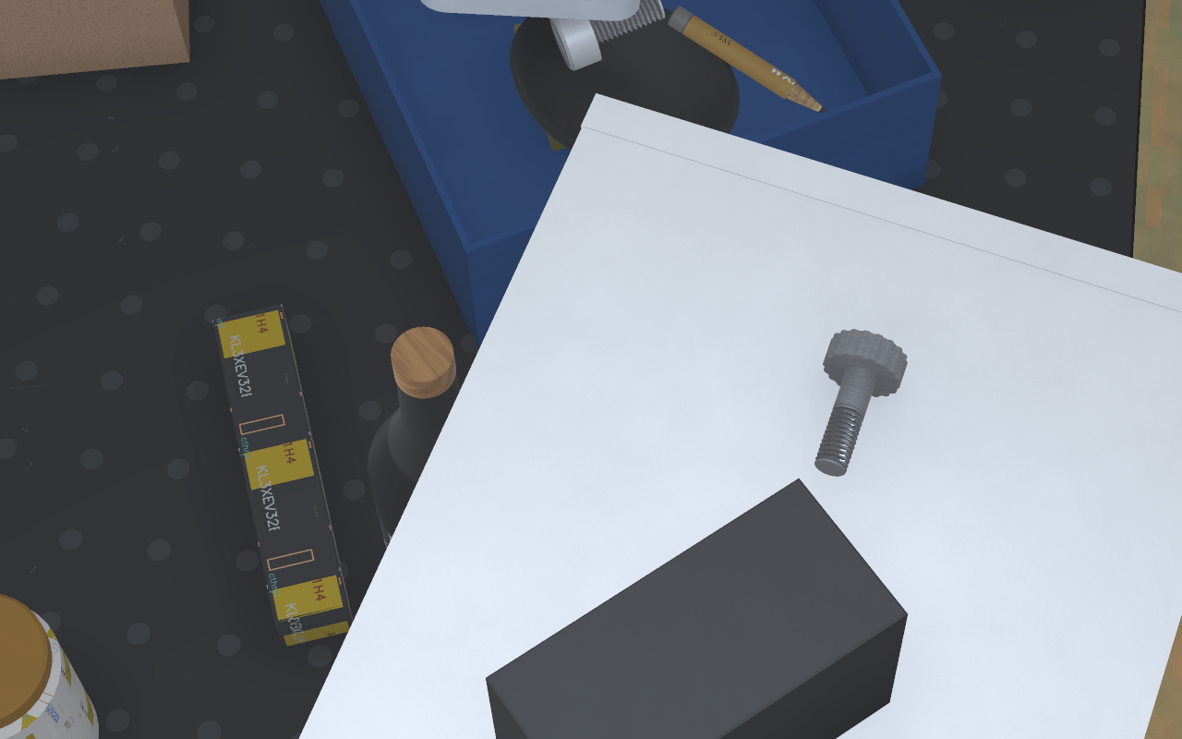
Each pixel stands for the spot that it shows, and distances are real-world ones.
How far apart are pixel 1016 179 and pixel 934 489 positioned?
73.0 cm

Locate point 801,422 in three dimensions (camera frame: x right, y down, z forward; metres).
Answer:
(0.076, 0.019, 0.939)

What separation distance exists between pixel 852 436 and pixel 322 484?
66.4 centimetres

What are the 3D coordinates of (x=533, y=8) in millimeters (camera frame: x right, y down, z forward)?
(-35, -218, 1563)

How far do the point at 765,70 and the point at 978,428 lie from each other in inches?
27.25

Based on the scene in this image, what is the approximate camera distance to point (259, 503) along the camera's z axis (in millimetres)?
1488

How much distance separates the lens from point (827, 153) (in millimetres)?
1540

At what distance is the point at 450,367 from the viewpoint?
122.9cm

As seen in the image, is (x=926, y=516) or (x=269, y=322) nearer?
(x=926, y=516)

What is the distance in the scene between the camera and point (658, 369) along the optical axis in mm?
951

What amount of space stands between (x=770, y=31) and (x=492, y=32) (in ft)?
0.59

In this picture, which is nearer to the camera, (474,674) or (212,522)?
(474,674)

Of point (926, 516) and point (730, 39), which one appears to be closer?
point (926, 516)

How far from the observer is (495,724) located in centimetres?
84.4

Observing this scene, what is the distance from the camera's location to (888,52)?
1.58 metres

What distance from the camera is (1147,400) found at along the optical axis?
93.9 centimetres

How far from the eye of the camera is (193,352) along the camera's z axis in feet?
5.18
